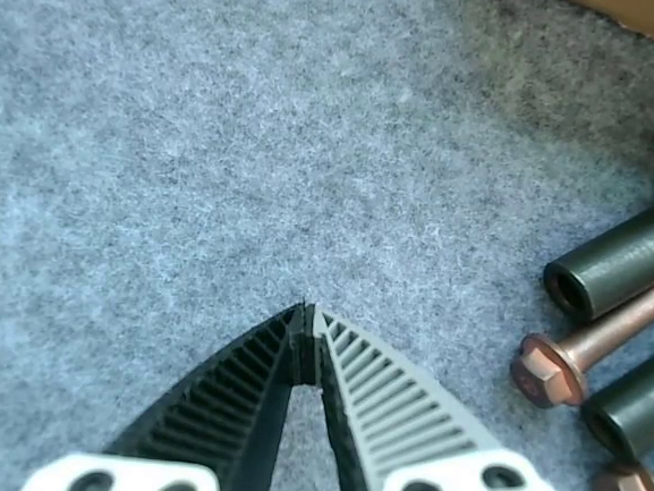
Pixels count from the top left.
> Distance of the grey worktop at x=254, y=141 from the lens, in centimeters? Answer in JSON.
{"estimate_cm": 13.4}
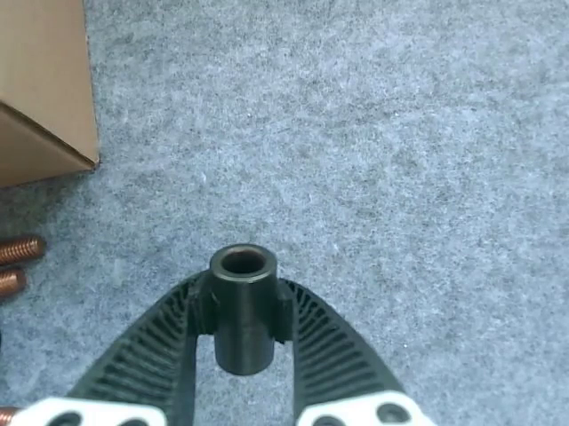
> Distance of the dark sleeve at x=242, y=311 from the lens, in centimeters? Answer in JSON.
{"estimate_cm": 10.9}
